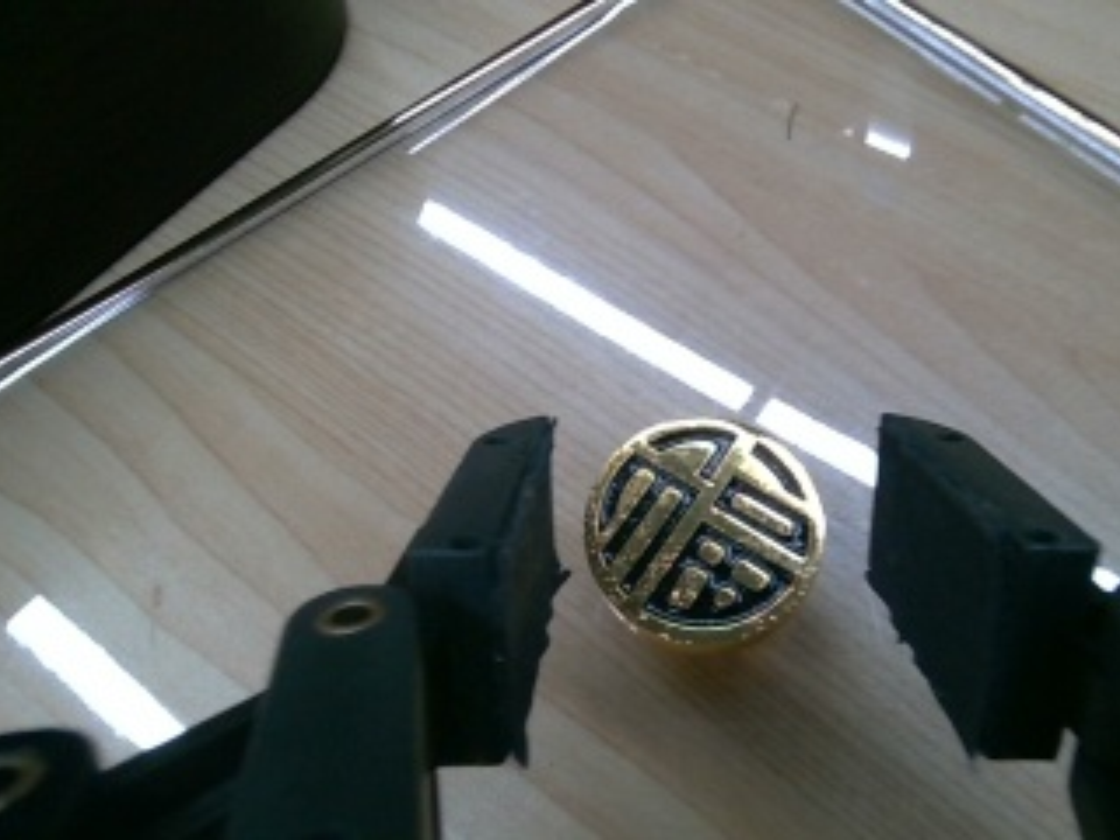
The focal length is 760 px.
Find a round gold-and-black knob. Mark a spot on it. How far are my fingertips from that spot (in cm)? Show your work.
Where the fingertips would meet: pixel (709, 464), depth ≈ 11.2 cm
Round gold-and-black knob: pixel (705, 533), depth ≈ 10.5 cm
Ahead = object depth - fingertip depth = 10.5 - 11.2 = -0.7 cm
Right of the fingertips ≈ -0.1 cm
Down from the fingertips ≈ 0.9 cm
Distance = √(ahead² + right² + down²) = √((-0.7)² + (-0.1)² + 0.9²) = 1.1 cm
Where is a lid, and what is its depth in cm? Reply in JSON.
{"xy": [992, 225], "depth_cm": 15.7}
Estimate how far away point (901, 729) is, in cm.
11.8
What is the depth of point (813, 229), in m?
0.159
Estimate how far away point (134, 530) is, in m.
0.139
